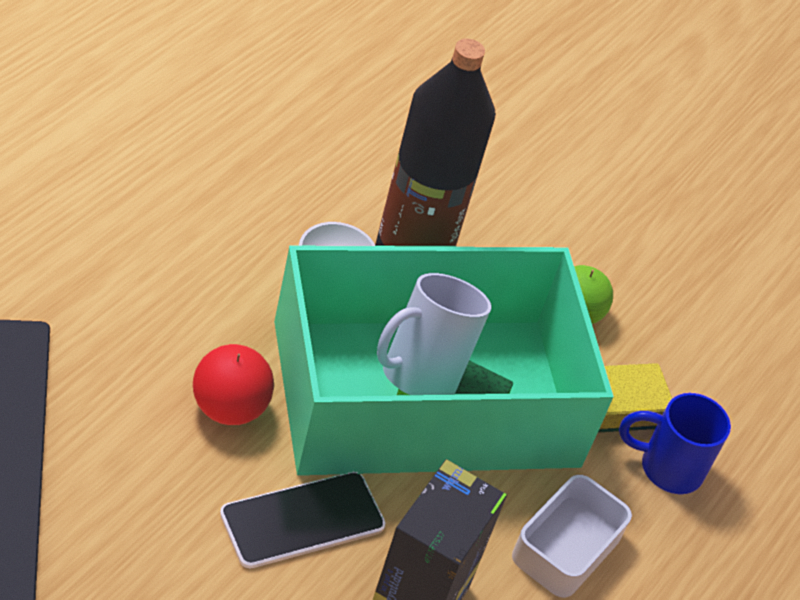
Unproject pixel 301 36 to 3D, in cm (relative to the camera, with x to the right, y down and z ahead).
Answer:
(-12.4, -33.2, 210.8)

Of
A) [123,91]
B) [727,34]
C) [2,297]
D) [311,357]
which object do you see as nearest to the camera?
[311,357]

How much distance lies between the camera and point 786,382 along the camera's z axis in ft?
6.131

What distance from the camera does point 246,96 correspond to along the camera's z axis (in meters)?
2.015

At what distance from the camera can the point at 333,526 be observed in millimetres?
1620

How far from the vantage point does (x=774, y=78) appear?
2.230 m

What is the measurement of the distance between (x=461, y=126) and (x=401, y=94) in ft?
1.305

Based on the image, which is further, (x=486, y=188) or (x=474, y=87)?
(x=486, y=188)

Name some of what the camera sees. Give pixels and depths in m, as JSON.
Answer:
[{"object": "mug", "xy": [433, 336], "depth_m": 1.636}, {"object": "box", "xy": [441, 538], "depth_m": 1.451}]

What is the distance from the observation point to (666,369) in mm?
1848

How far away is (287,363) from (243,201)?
26.5 centimetres

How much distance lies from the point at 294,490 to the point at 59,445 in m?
0.233

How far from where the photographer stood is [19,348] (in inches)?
66.44

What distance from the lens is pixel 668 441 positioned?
169.3 cm

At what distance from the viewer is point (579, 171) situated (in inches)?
80.19

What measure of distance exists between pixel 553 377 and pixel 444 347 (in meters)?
0.206

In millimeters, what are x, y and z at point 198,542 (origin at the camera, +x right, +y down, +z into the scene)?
(-192, 230, 1590)

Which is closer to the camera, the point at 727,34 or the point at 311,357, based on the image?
the point at 311,357
